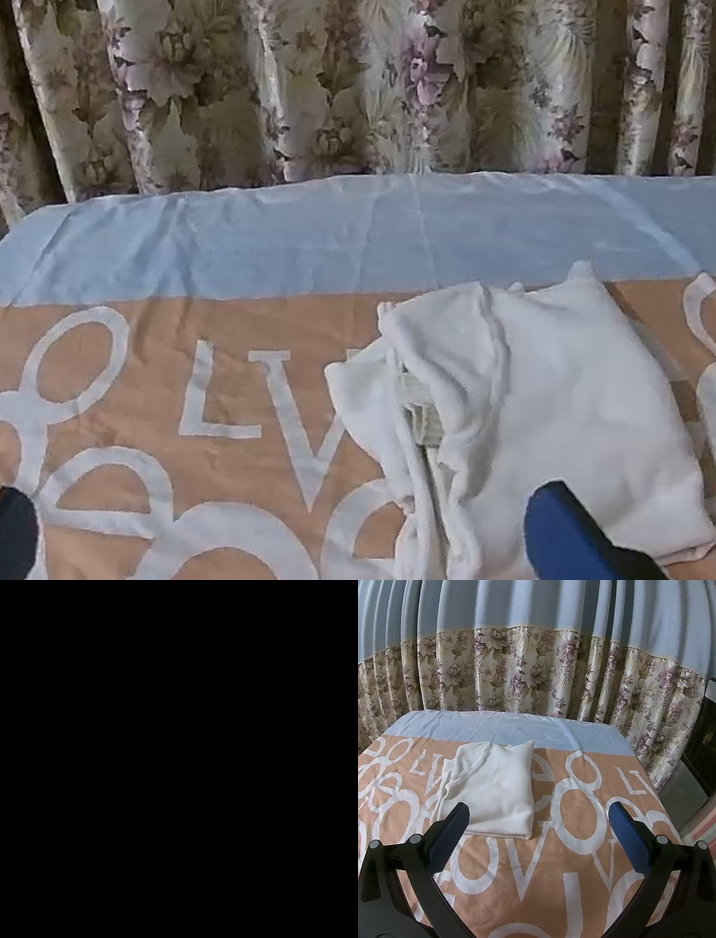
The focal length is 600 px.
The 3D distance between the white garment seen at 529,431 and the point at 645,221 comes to 39.5 cm.
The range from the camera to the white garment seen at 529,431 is 34.6 cm.
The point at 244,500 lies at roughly 36.4 cm from the camera.
